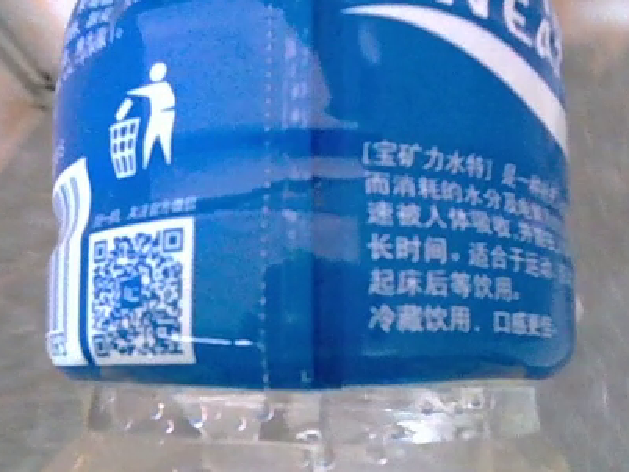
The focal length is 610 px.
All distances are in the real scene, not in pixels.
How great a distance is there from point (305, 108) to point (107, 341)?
3.3cm

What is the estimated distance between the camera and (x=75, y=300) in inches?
2.78

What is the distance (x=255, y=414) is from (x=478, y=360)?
0.025m

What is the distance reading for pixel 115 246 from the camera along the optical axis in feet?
0.223

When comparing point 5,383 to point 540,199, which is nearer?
point 540,199

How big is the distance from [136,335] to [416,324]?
30mm

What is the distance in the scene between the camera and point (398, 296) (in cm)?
6.3

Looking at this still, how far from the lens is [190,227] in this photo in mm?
64

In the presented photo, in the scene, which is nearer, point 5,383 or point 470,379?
point 470,379

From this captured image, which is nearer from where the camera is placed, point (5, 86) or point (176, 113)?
point (176, 113)

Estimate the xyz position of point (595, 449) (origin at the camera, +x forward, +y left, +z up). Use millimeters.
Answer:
(286, -134, -102)

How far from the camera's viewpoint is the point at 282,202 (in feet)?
0.205

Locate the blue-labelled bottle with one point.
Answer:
(318,222)

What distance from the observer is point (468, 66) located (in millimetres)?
71

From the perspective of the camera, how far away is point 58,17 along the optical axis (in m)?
0.663

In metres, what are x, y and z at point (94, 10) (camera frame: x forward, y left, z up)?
(0.076, 0.027, 0.027)

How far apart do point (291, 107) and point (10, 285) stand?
0.517 metres

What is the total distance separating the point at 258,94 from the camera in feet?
0.211
